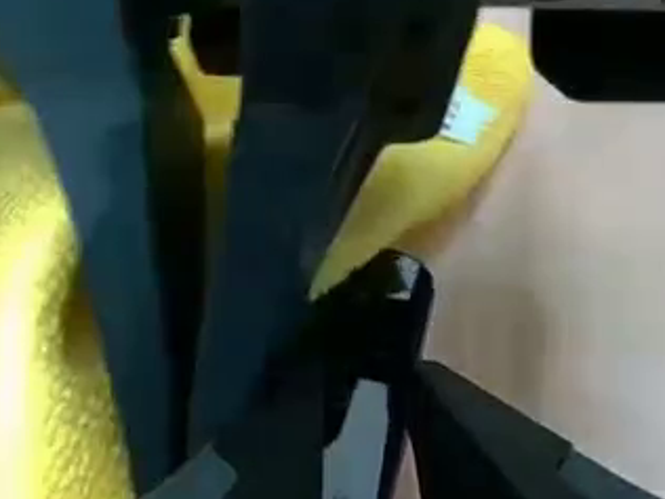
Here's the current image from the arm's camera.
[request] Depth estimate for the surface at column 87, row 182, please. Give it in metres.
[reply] Roughly 0.083 m
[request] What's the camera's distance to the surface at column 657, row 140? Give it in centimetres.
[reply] Roughly 17.1 cm
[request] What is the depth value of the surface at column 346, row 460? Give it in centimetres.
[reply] Roughly 9.8 cm
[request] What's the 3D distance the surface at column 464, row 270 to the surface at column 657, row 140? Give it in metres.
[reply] Roughly 0.072 m
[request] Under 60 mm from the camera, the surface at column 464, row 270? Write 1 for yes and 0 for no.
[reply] 0
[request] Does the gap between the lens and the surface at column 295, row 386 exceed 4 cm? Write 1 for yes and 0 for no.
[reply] 1
